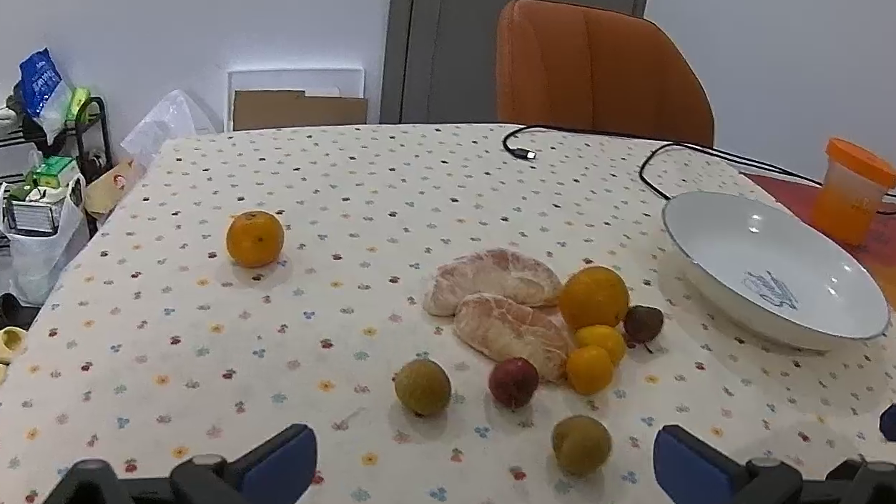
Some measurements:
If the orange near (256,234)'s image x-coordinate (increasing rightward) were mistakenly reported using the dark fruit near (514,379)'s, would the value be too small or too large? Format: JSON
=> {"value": "too large"}
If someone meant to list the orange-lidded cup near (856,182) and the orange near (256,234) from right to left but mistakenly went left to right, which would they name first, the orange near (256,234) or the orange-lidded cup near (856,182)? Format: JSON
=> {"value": "the orange"}
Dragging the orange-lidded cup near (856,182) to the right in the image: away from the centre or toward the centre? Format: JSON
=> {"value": "away from the centre"}
